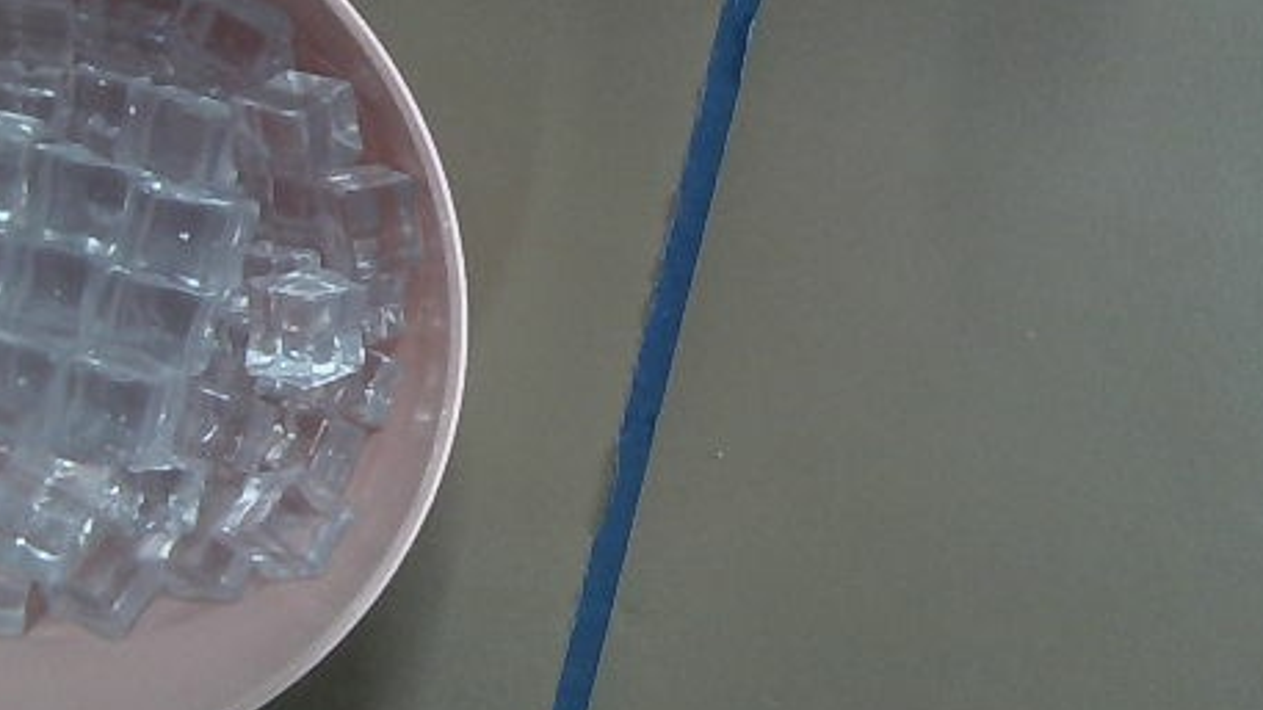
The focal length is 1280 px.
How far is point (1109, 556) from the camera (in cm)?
37.4
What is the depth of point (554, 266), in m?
0.36
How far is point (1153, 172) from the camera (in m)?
0.36
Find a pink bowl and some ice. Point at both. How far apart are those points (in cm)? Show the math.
Pink bowl: at (62, 703), depth ≈ 30.3 cm
Ice: at (305, 316), depth ≈ 31.3 cm
Difference across the image ≈ 10.7 cm
Depth difference = 31.3 - 30.3 = 1.0 cm
Straight-line distance = sqrt(difference across the image^2 + depth difference^2) = sqrt(10.7^2 + 1.0^2) = 10.7 cm
